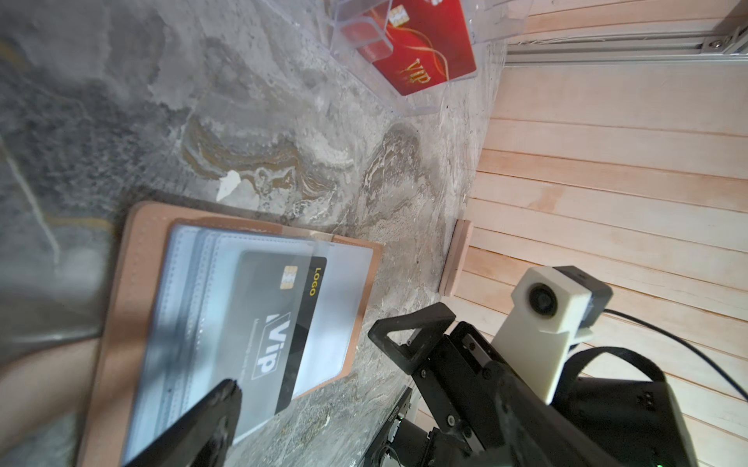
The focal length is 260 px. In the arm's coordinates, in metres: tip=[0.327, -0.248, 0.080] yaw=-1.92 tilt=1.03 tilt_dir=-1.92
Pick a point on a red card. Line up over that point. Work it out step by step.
Red card: pixel (432, 57)
Where the gripper would land: (253, 328)
Error right in the picture ~ 0.129 m
Error up in the picture ~ 0.110 m
Picture right, in the arm's axes = (cos(yaw), sin(yaw)) = (cos(-1.92), sin(-1.92)) = (-0.342, -0.940)
Picture up, in the arm's axes = (-sin(yaw), cos(yaw)) = (0.940, -0.342)
Move = error right * picture right + error up * picture up = 0.129 * (-0.342, -0.940) + 0.110 * (0.940, -0.342) = (0.059, -0.159) m
New position = tip + move = (0.327, -0.248) + (0.059, -0.159) = (0.386, -0.407) m
Length of the move = sqrt(0.059**2 + (-0.159)**2) = 0.170 m
Already lined up (within 0.02 m)? 0.170 >= 0.02, so no
